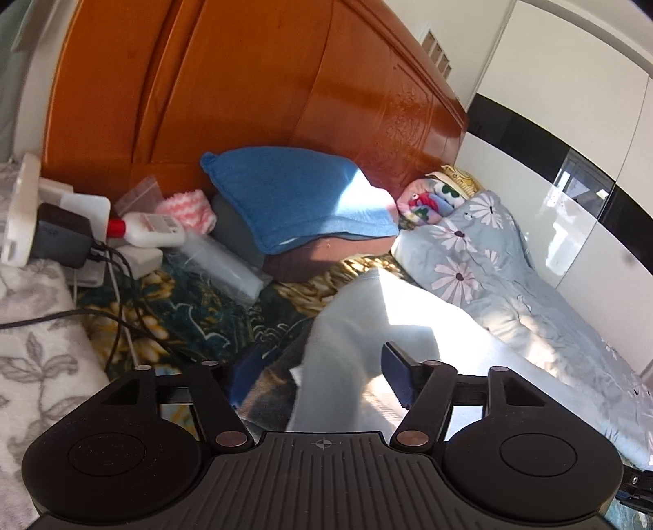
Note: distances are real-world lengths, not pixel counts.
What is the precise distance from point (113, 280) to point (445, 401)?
33.4cm

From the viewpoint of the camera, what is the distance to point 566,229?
1417 millimetres

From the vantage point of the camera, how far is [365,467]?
0.052 m

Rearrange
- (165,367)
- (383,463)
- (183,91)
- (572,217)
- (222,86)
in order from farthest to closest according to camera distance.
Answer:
1. (572,217)
2. (222,86)
3. (183,91)
4. (165,367)
5. (383,463)

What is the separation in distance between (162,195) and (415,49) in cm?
84.9

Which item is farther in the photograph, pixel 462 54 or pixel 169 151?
pixel 462 54

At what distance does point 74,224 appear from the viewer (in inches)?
8.21

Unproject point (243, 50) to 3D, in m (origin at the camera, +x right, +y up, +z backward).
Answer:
(-0.116, 0.334, -0.340)

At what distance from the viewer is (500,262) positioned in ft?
3.029

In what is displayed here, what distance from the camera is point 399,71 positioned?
687mm

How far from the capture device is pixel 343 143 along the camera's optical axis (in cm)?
65.6

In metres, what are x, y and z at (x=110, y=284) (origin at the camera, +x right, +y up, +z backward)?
(-0.240, -0.005, -0.285)

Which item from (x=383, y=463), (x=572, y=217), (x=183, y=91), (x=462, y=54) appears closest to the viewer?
(x=383, y=463)

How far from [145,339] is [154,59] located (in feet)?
1.107

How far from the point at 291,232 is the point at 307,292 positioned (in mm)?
131

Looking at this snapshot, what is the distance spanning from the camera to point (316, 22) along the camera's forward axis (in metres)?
0.400

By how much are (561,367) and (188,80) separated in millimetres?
929

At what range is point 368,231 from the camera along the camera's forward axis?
568 millimetres

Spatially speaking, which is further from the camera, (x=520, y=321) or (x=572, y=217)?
(x=572, y=217)

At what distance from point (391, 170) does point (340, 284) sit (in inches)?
22.21

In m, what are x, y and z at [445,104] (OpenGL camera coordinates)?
(0.514, 0.737, -1.059)

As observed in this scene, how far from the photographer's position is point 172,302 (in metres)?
0.321

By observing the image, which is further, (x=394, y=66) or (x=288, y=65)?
(x=394, y=66)
